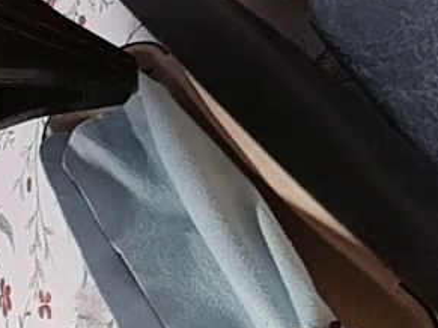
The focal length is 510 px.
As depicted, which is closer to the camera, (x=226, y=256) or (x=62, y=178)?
(x=226, y=256)

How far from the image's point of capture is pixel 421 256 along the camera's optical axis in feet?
0.167

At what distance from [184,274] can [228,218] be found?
33 millimetres

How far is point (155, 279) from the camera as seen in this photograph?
0.157 metres

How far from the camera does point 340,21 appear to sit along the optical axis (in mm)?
104

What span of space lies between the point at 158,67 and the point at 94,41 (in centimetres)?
2.2

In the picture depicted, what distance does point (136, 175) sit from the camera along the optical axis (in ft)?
0.541

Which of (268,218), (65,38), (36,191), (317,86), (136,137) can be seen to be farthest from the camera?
(36,191)

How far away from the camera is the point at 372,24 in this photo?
9.8cm

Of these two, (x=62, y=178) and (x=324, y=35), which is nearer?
(x=324, y=35)

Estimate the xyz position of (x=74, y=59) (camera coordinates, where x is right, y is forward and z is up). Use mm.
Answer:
(-44, 148, 30)

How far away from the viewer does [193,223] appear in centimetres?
14.9

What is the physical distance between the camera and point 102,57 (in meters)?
0.155

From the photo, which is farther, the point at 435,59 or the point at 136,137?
the point at 136,137

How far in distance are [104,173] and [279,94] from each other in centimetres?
11.5

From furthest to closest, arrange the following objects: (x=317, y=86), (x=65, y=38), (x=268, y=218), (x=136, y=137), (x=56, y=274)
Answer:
(x=56, y=274)
(x=136, y=137)
(x=65, y=38)
(x=268, y=218)
(x=317, y=86)

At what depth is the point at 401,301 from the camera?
0.105 m

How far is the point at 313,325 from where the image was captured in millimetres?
102

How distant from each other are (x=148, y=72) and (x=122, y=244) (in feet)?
0.182

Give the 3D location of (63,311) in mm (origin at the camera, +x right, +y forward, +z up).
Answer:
(-70, 218, -66)

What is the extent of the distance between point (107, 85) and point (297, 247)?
78mm

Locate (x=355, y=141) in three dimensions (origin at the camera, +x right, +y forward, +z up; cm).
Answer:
(1.6, 5.8, 0.2)

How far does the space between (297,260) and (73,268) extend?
13.5cm
